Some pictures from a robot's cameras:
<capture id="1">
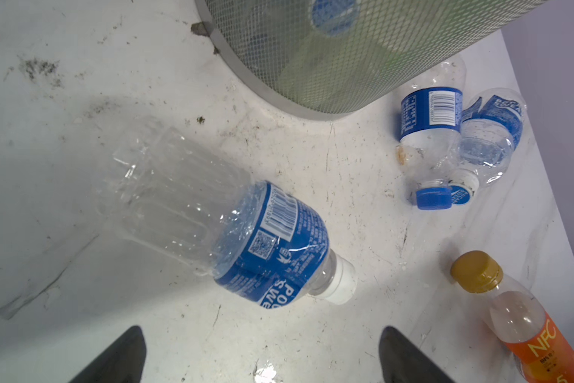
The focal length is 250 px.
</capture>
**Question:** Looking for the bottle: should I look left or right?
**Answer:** Right

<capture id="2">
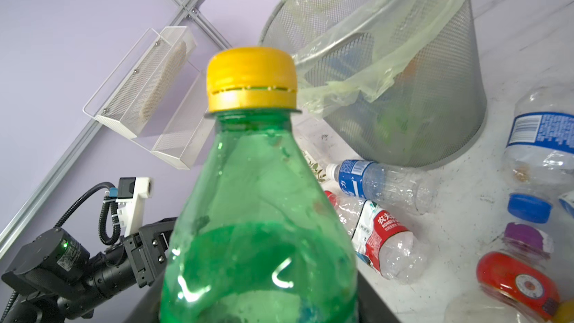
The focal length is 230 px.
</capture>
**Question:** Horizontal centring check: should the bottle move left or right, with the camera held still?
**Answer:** Left

